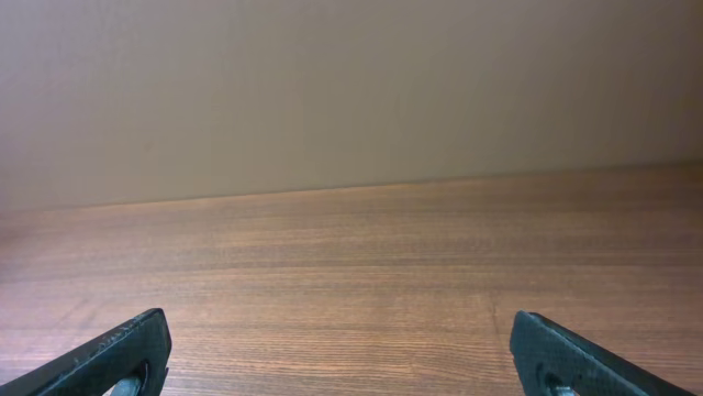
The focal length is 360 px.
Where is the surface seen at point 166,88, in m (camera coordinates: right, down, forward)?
(-0.302, -0.180, 0.589)

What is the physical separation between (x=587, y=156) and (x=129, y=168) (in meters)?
0.80

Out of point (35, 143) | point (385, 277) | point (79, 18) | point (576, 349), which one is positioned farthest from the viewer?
point (35, 143)

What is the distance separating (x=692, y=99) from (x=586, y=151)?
0.14m

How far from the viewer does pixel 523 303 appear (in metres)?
0.34

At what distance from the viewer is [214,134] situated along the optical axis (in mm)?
620

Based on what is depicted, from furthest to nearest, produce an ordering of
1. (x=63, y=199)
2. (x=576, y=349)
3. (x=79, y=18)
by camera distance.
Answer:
1. (x=63, y=199)
2. (x=79, y=18)
3. (x=576, y=349)

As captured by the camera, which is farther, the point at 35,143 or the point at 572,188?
the point at 35,143

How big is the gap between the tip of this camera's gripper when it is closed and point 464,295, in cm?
29.6

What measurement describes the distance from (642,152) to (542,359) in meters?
0.62

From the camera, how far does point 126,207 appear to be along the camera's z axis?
69.7cm

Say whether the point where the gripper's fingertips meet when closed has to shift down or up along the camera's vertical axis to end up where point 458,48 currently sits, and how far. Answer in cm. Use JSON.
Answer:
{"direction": "up", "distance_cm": 24.5}

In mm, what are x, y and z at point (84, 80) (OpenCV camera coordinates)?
(-449, -197, 600)

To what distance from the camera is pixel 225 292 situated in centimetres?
41.7

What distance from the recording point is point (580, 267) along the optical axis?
0.37 m

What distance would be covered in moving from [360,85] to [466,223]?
10.20 inches

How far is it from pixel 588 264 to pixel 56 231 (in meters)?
0.83

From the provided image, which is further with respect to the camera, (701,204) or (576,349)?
(701,204)

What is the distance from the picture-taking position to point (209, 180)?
667 millimetres

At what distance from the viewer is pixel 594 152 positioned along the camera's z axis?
1.796 feet

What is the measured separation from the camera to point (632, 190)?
1.611ft

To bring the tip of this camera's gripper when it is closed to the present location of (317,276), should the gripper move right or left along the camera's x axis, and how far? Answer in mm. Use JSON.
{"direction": "left", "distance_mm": 35}

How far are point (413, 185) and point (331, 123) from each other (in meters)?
0.17

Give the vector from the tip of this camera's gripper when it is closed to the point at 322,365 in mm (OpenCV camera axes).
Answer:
(-22, 111, 212)

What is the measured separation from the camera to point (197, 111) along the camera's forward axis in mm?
603

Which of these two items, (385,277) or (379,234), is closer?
(385,277)

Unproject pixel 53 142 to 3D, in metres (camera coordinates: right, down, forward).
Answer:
(-0.560, -0.103, 0.670)
